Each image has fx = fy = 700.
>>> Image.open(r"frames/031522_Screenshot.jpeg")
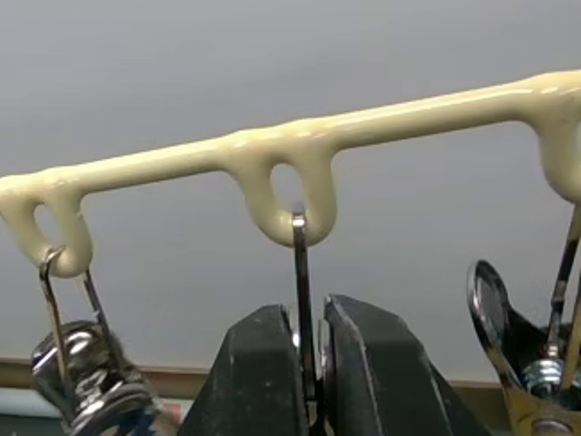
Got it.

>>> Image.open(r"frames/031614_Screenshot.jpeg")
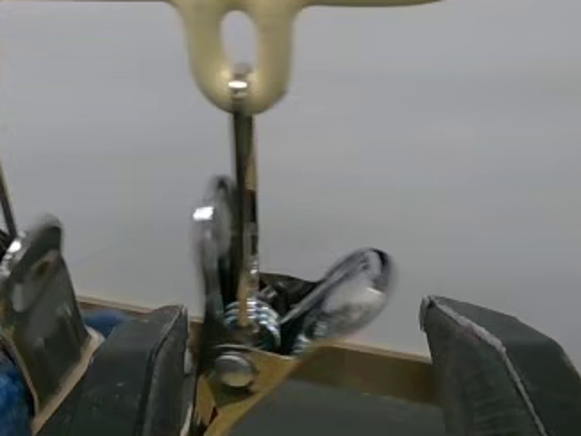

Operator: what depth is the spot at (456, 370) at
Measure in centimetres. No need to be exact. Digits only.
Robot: 9
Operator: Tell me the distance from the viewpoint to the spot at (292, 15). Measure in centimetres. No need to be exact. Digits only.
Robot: 13
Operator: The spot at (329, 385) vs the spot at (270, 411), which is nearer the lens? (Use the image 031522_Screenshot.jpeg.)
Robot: spot at (270, 411)
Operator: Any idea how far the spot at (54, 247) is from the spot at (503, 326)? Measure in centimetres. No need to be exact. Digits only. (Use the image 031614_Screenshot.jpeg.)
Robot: 11
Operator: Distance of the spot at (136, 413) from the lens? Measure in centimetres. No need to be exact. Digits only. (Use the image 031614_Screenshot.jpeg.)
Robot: 7
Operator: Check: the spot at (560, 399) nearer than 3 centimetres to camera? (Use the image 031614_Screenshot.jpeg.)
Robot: No
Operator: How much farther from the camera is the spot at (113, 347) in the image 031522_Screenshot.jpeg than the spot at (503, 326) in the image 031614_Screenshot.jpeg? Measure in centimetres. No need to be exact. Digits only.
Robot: 3
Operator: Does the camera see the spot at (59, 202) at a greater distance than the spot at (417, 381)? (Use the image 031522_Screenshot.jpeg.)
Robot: Yes
